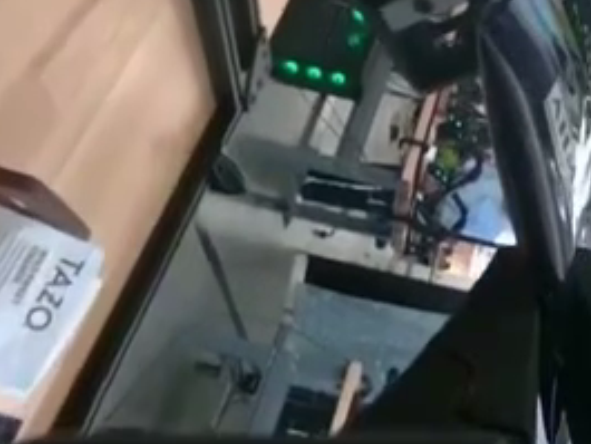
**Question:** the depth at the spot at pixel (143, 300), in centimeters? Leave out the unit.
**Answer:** 61.6

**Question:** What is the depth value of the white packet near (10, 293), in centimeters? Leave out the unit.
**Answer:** 35.1

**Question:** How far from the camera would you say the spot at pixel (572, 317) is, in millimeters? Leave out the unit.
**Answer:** 80

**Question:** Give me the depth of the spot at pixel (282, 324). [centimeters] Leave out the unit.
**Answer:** 358.0

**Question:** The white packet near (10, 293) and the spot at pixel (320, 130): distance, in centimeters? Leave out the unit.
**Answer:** 348.4

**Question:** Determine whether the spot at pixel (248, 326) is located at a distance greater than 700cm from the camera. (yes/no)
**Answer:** no

